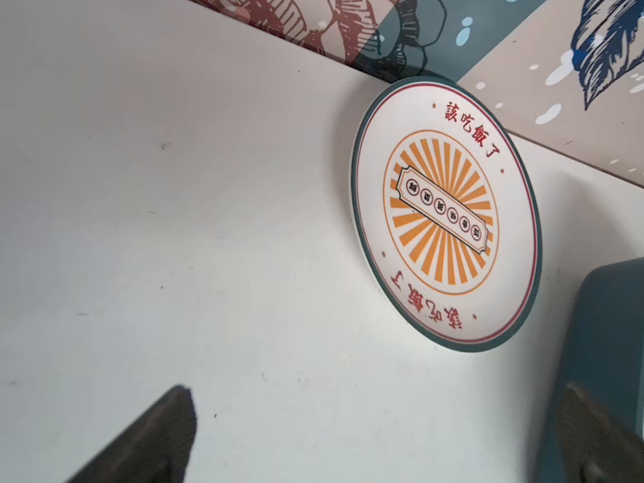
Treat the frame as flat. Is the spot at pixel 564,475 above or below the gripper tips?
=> below
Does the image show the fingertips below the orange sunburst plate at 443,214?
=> yes
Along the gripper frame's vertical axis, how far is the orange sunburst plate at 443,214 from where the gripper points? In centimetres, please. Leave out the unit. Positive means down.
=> 5.0
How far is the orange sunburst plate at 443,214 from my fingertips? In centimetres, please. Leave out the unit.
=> 18.6
